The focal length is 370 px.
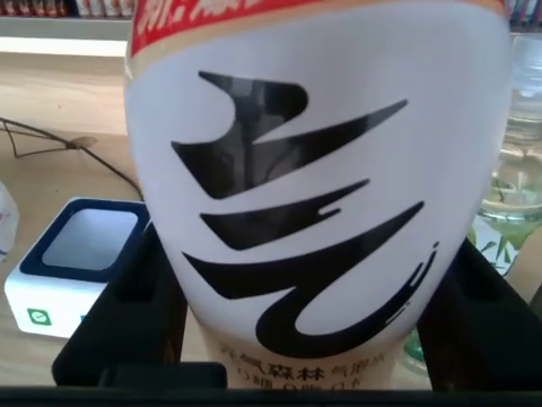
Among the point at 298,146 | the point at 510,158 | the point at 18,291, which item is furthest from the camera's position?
the point at 18,291

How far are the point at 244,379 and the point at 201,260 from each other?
34 mm

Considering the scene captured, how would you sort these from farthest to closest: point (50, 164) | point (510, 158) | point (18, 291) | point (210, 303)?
point (50, 164) > point (18, 291) > point (510, 158) > point (210, 303)

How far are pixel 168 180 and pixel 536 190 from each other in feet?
0.656

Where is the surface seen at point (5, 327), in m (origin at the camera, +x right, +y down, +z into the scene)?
(-0.220, 0.102, 0.302)

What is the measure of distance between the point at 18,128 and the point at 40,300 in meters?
0.522

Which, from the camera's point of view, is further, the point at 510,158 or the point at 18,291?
the point at 18,291

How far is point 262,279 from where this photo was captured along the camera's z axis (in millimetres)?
69

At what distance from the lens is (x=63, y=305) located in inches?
10.47

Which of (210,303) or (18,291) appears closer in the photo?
(210,303)

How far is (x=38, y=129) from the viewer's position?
1.978 ft

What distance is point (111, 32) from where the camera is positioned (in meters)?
0.489

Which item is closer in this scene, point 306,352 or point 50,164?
point 306,352

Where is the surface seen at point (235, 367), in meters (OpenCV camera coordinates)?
(-0.009, 0.039, 0.088)

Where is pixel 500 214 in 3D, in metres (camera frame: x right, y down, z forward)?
(0.122, 0.006, 0.196)

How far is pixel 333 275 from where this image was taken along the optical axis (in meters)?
0.069

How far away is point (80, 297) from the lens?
25.9cm

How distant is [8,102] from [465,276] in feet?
2.568

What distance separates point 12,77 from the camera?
617mm

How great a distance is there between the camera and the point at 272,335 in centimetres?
7.8

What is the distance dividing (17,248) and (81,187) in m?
0.125

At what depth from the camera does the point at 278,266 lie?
0.067 metres

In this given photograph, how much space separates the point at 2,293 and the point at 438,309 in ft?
1.243
